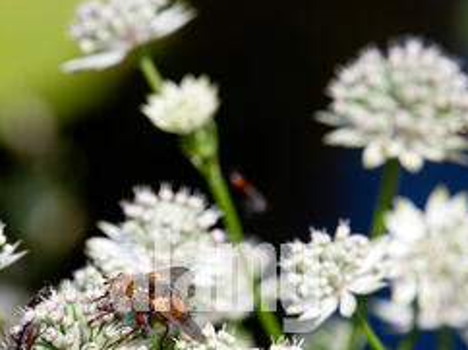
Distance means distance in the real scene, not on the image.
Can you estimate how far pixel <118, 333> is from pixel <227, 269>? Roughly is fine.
1 inch
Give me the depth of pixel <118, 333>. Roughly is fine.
7 inches
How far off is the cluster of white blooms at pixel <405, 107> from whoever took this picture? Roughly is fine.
8 inches
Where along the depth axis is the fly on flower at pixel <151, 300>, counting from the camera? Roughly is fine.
7 inches
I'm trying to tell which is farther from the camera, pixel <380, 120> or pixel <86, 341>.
pixel <380, 120>
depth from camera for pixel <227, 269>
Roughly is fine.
8 inches
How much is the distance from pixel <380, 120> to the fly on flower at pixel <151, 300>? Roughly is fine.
2 inches
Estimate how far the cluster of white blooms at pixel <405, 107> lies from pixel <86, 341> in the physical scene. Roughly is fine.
3 inches
